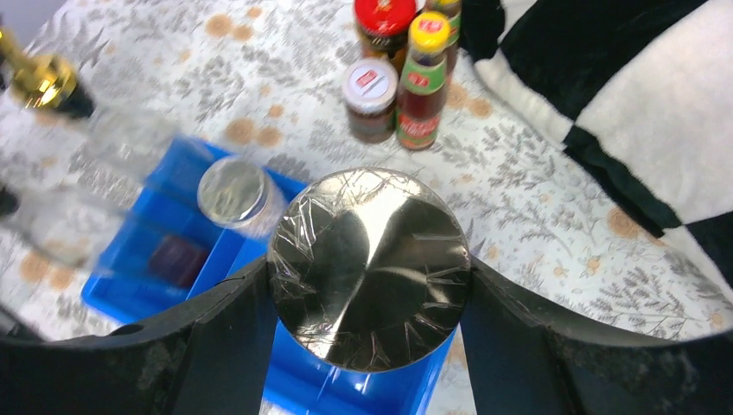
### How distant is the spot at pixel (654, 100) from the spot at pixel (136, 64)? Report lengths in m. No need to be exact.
0.64

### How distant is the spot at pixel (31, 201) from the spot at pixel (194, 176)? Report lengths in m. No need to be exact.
0.18

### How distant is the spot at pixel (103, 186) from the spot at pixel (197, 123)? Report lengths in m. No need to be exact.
0.15

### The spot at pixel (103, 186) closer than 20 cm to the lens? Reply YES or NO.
NO

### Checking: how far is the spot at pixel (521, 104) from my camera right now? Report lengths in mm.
444

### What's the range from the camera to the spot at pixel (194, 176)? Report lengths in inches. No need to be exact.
16

